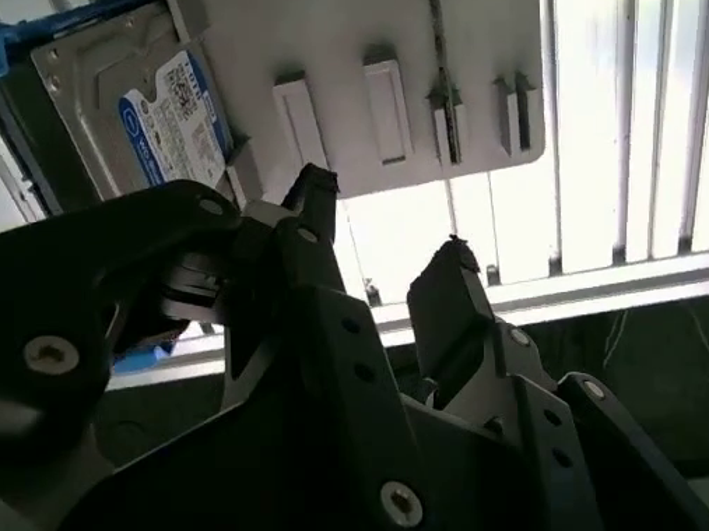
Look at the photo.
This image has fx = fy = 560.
Input: For this image, determine the depth of the surface at (477, 333).
Output: 12 centimeters
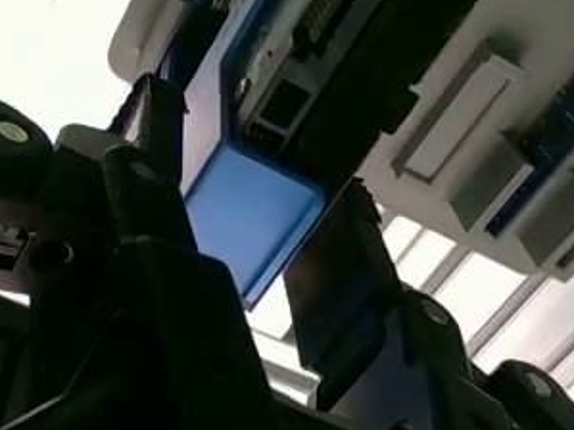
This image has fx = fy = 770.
Input: For this image, determine the depth of the surface at (242, 58).
Output: 14 centimeters
